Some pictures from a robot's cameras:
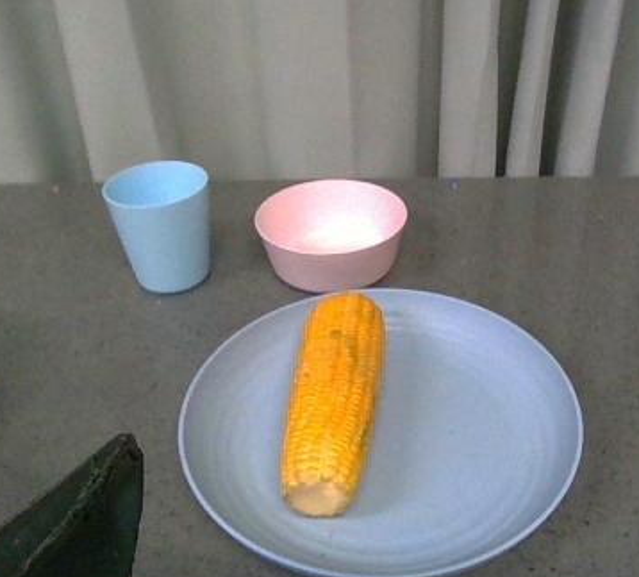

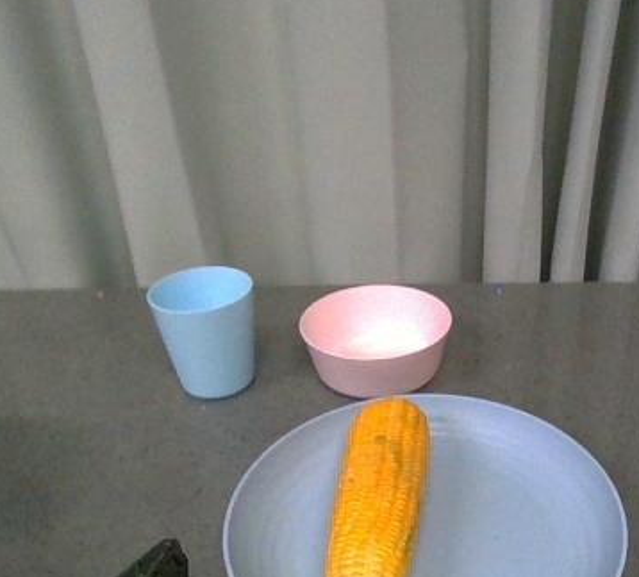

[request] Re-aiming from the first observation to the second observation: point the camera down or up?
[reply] up
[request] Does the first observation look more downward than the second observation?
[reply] yes
